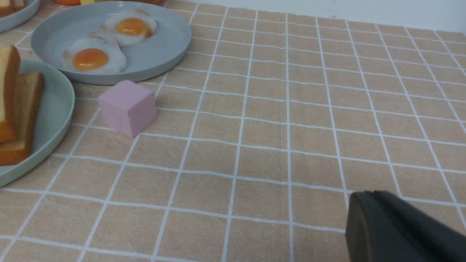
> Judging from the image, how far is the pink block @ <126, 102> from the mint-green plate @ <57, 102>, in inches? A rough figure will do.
approx. 3 inches
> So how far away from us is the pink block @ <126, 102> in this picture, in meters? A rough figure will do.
approx. 0.29 meters
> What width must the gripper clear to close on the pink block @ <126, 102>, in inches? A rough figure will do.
approx. 2 inches
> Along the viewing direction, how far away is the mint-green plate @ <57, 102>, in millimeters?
approx. 329 millimeters
